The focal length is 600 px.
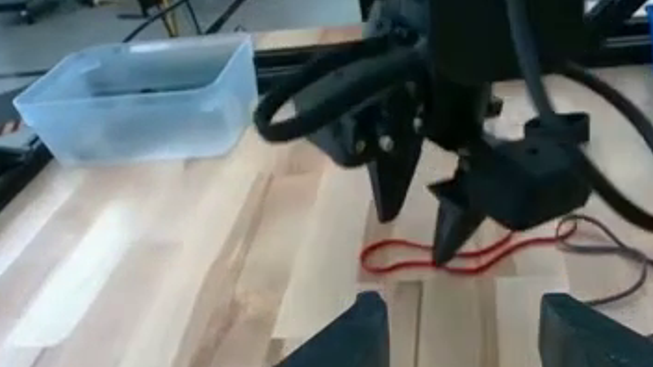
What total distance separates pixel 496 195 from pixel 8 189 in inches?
17.60

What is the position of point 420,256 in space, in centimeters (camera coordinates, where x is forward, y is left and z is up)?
(38.4, -6.2, -4.8)

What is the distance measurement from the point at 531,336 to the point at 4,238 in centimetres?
40.9

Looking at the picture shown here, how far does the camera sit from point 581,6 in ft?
0.692

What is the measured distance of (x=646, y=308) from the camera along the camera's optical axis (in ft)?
1.013

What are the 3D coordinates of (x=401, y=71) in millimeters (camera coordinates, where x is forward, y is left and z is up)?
(283, -36, 52)

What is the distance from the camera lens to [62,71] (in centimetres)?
61.9

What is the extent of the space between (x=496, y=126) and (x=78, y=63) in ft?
1.370

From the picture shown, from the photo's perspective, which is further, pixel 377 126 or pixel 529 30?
pixel 377 126

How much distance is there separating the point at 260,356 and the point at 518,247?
0.172 metres

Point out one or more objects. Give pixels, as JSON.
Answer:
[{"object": "red rubber band", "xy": [392, 267]}]

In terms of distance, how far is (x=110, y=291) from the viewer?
1.383 feet

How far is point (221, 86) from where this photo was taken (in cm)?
52.2

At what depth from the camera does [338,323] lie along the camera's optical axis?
0.091 m

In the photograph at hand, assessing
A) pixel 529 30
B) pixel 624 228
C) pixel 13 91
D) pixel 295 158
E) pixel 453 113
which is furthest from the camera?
pixel 13 91

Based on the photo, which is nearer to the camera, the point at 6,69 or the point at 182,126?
the point at 182,126

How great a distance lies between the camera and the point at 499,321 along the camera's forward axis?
32.6 cm

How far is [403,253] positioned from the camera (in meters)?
0.391
